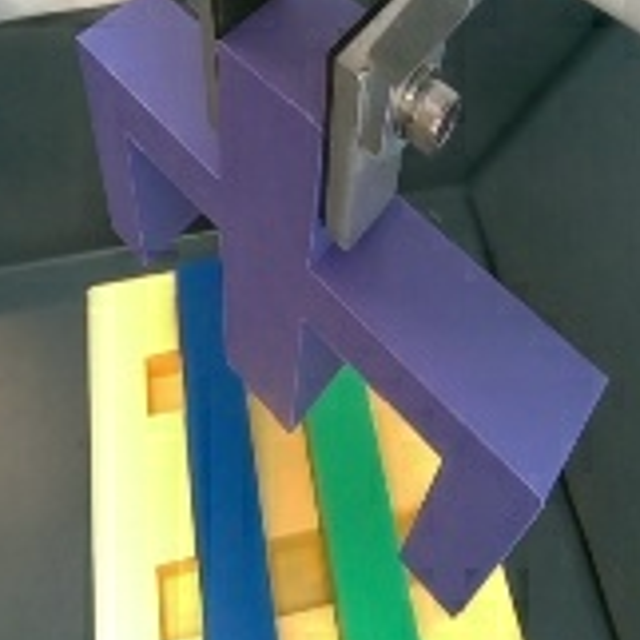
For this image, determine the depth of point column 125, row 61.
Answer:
approx. 17.8 centimetres
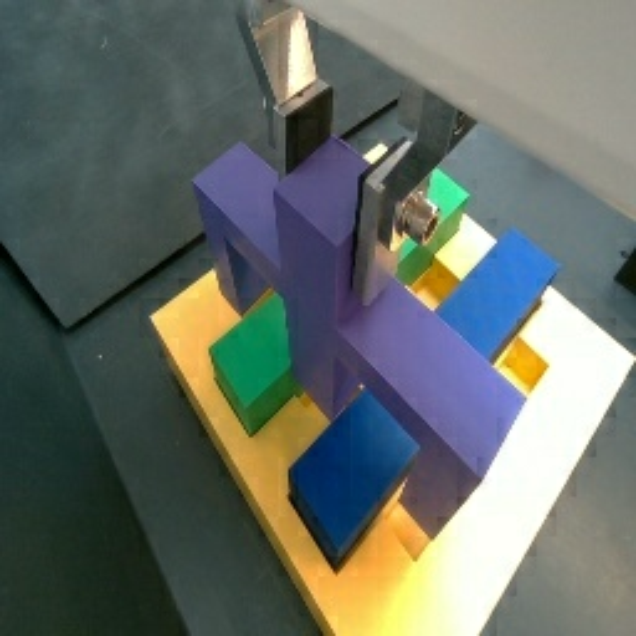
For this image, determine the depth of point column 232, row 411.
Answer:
approx. 23.5 centimetres
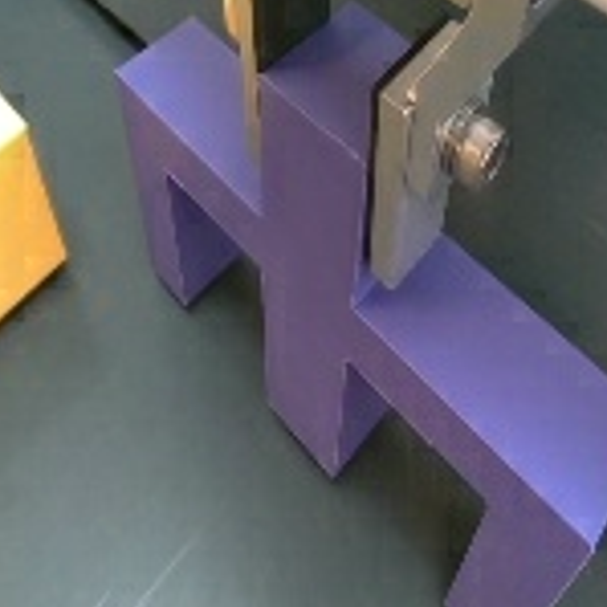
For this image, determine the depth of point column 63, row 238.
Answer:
approx. 24.9 centimetres
